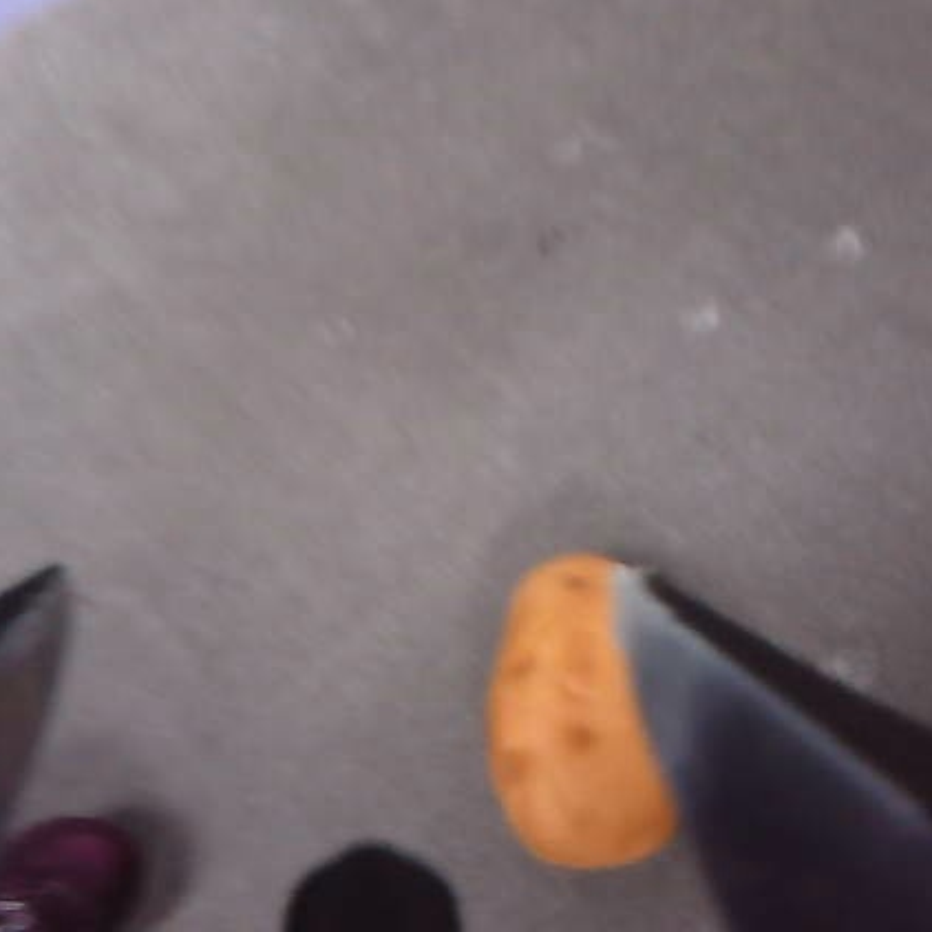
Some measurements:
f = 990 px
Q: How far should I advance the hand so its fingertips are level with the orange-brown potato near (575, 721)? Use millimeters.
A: About 111 millimeters
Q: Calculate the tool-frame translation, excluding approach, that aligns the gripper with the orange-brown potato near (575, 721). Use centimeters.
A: Right by 6.0 centimeters, then down by 11.2 centimeters
